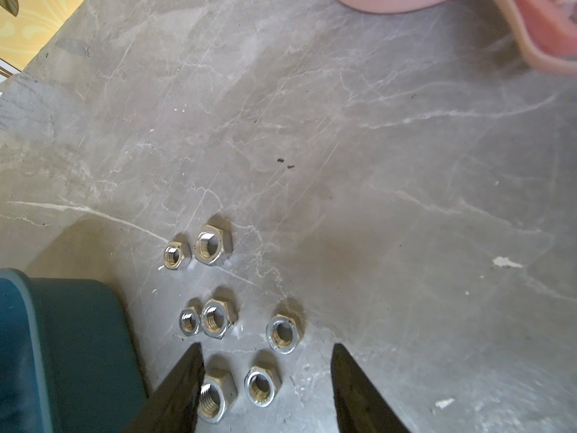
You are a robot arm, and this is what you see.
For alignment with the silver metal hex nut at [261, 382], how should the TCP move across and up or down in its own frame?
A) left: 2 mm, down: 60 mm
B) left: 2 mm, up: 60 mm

A

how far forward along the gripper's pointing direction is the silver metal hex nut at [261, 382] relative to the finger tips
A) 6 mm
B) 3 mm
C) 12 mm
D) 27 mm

D

